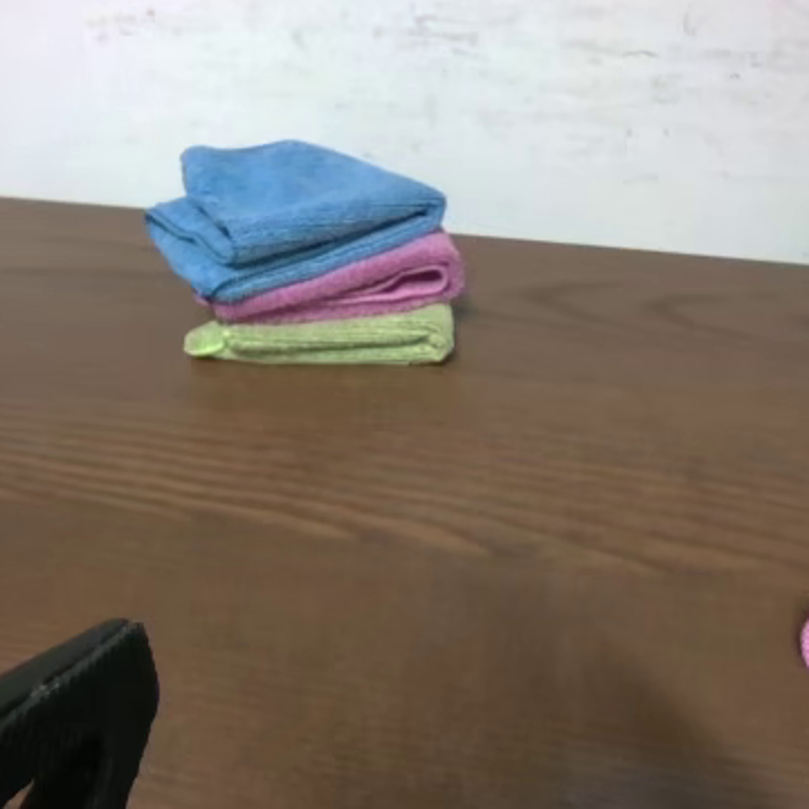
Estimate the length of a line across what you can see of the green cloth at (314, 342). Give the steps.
Physical size: about 15.4 cm
Endpoints: (190, 353), (452, 332)
Size in pixels = sqrt((452 - 190)^2 + (353 - 332)^2) = 263 px
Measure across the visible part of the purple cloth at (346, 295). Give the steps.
Physical size: about 12.7 cm
Endpoints: (256, 323), (460, 260)
Size in pixels = sqrt((460 - 256)^2 + (323 - 260)^2) = 214 px
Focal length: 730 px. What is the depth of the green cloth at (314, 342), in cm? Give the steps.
Distance = focal length * physical size / size in pixels = 730 * 15.4 / 263 = 42.7 cm
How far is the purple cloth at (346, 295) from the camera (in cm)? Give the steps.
Distance = focal length * physical size / size in pixels = 730 * 12.7 / 214 = 43.3 cm
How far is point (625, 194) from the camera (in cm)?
60.9
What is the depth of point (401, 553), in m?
0.32
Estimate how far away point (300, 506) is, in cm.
33.9
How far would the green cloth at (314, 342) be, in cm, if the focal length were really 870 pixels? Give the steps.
Distance = focal length * physical size / size in pixels = 870 * 15.4 / 263 = 50.9 cm
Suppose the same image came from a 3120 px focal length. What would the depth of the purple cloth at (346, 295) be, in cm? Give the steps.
Distance = focal length * physical size / size in pixels = 3120 * 12.7 / 214 = 185.2 cm
